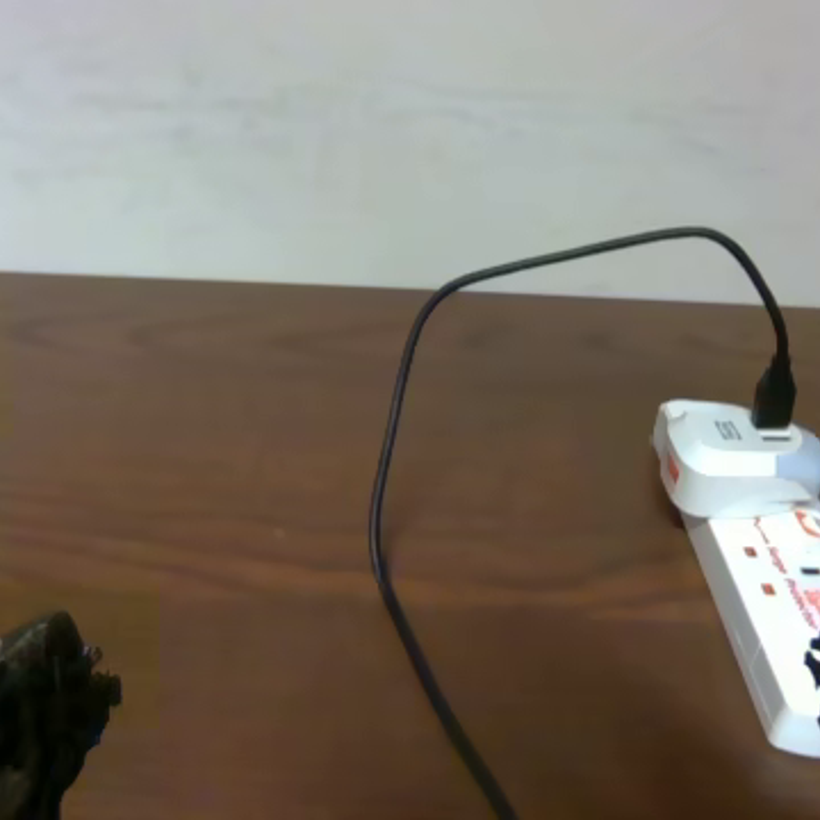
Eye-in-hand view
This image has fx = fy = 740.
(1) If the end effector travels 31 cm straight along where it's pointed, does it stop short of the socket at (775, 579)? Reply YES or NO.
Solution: NO
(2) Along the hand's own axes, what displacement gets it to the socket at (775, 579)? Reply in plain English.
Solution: In the end effector's own frame, reaching the socket at (775, 579) takes a move of 13.3 cm right, 11.7 cm down and 17.2 cm forward.
